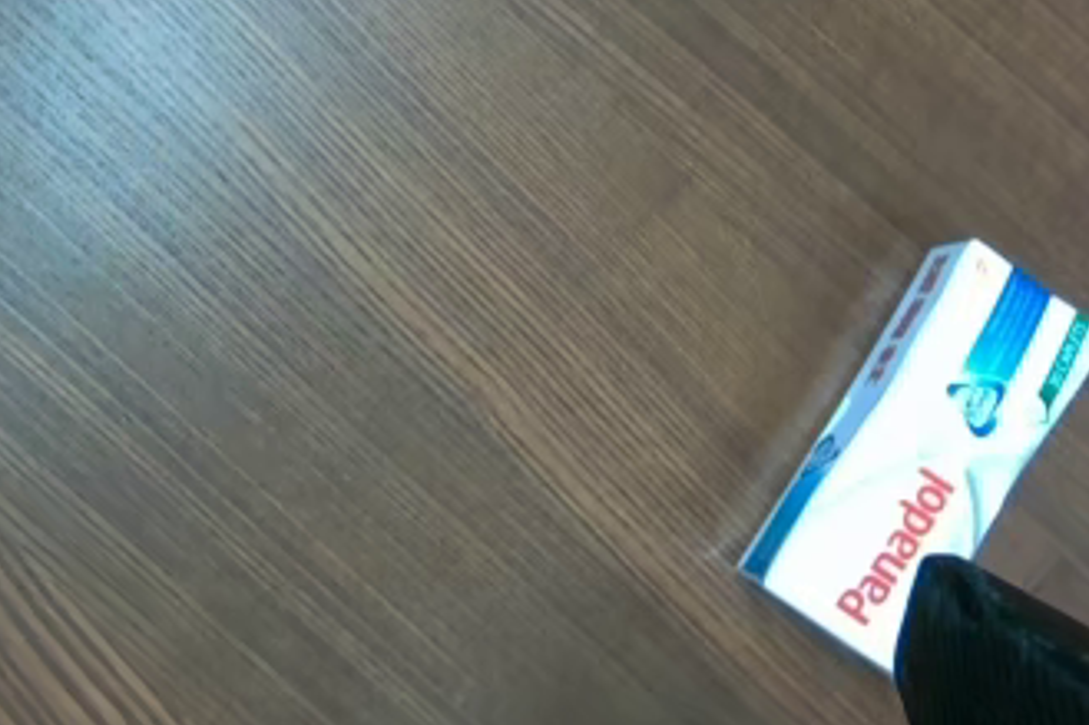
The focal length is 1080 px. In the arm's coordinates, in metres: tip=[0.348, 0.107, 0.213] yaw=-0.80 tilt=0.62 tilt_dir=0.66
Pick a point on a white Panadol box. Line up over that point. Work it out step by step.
White Panadol box: at (978, 362)
Spot straight below the gripper: (323, 461)
Offset right in the picture ≈ 0.188 m
Offset up in the picture ≈ 0.031 m
Picture right, in the arm's axes = (cos(yaw), sin(yaw)) = (cos(-0.80), sin(-0.80)) = (0.697, -0.717)
Picture up, in the arm's axes = (-sin(yaw), cos(yaw)) = (0.717, 0.697)
Move = offset right × picture right + offset up × picture up = 0.188 × (0.697, -0.717) + 0.031 × (0.717, 0.697) = (0.153, -0.113) m
New position = tip + move = (0.348, 0.107) + (0.153, -0.113) = (0.501, -0.006) m
Length of the move = √(0.153² + (-0.113)²) = 0.190 m
Lined up already (within 0.02 m)? 0.190 ≥ 0.02, so no
